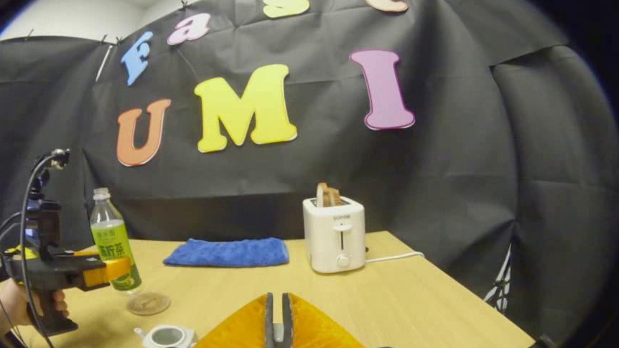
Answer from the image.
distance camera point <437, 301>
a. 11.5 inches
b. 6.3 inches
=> a. 11.5 inches
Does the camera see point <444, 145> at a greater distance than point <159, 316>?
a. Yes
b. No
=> a. Yes
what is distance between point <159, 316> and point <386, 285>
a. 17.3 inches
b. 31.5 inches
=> a. 17.3 inches
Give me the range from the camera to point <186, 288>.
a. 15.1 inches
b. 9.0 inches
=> a. 15.1 inches
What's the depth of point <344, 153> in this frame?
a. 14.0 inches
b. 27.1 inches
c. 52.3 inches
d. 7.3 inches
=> b. 27.1 inches
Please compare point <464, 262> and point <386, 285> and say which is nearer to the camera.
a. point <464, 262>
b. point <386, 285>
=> b. point <386, 285>
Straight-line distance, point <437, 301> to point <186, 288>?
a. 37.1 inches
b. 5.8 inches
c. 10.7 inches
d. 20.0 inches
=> d. 20.0 inches
